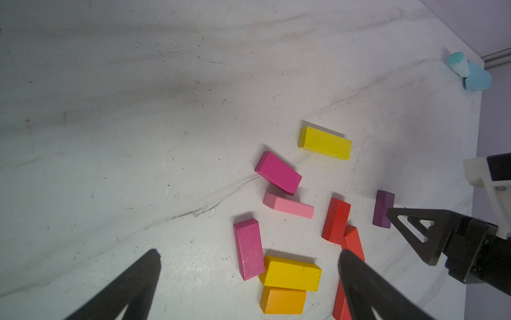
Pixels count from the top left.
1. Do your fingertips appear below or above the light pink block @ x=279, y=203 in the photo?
below
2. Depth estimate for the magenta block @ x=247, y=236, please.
21.3 cm
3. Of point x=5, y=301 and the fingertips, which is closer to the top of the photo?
the fingertips
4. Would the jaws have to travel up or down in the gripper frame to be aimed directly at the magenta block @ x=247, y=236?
down
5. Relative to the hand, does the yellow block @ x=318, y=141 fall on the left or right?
right
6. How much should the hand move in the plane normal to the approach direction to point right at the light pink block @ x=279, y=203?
right: 3.4 cm, then down: 5.4 cm
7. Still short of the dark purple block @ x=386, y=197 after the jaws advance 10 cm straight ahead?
yes
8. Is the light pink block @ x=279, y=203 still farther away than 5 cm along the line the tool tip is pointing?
yes
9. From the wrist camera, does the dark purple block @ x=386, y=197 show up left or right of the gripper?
right
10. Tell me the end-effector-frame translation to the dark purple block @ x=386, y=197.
right: 23.8 cm, then down: 11.2 cm, then forward: 19.0 cm
